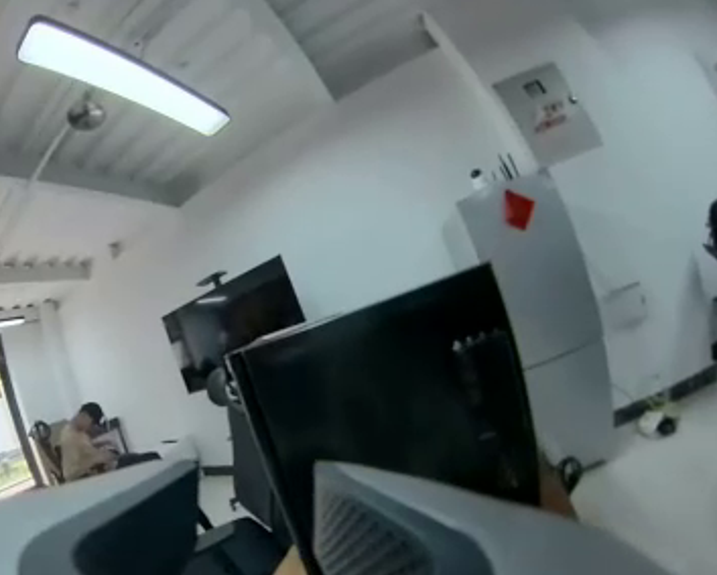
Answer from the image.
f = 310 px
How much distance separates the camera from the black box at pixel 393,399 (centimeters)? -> About 36.3 centimeters.
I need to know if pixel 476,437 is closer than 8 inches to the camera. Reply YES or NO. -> NO
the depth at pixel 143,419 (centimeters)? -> Pixel 143,419 sits about 261.5 centimeters away.
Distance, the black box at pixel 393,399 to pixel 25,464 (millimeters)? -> I'd say 5526 millimeters.
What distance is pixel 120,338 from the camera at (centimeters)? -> Looks like 268.8 centimeters.
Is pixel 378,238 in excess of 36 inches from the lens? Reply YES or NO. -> YES
